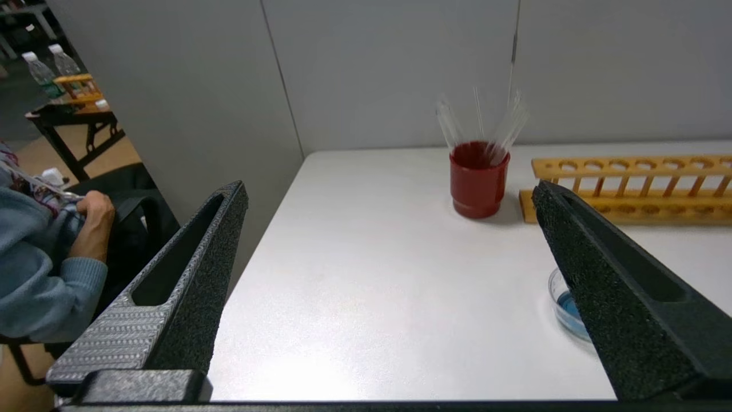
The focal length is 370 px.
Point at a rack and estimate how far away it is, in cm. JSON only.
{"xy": [628, 189], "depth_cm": 52.8}
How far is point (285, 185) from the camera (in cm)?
85.2
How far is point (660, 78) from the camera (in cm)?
57.0
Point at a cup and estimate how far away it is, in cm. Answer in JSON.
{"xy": [478, 178], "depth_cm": 49.4}
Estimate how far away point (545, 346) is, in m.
0.377
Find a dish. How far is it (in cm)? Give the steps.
Location: (563, 306)
Edge pixels: (550, 273), (577, 338)
Apparent size = √((577 - 550)² + (338 - 273)²) = 70 px
Real size ≈ 7.0 cm
Depth = focal length × real size / apparent size = 370 × 7.0 / 70 = 37.0 cm
